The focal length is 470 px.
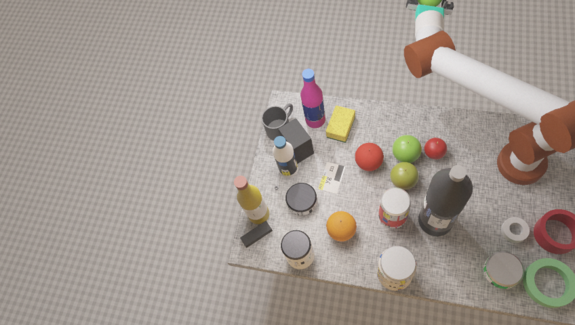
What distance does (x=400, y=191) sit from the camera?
3.804ft

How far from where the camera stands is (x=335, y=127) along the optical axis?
133.9 cm

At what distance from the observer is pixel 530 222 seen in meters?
1.194

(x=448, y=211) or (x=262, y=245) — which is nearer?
(x=448, y=211)

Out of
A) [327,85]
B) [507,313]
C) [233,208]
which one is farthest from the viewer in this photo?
[327,85]

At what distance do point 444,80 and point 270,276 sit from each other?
3.774ft

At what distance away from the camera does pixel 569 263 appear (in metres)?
1.140

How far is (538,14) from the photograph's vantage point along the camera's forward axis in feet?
7.220

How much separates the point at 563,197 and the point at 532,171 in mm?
102

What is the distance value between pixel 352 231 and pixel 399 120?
37.9 cm

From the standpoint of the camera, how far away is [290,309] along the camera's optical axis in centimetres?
178.6

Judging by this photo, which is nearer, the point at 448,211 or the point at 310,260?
the point at 448,211

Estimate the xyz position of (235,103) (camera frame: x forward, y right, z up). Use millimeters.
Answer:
(2215, -243, 275)

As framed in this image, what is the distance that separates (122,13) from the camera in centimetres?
256.4

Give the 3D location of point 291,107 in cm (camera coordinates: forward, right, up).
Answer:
(138.3, 1.3, 16.0)

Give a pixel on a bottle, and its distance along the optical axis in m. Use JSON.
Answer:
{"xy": [251, 201], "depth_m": 1.153}

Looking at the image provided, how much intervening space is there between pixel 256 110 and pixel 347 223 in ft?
3.657

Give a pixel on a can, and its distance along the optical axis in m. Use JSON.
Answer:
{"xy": [503, 269], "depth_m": 1.121}

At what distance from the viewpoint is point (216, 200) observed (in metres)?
2.018
